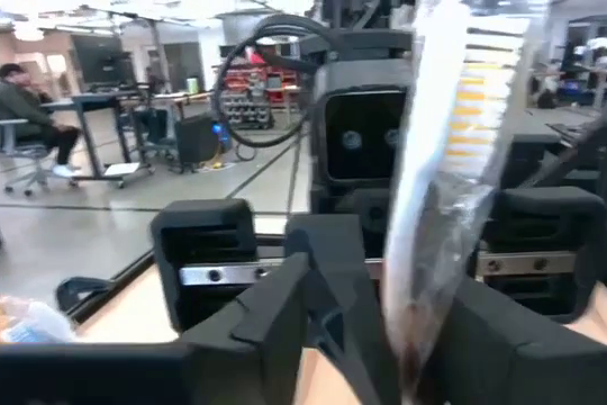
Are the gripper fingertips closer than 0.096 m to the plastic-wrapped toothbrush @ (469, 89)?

yes

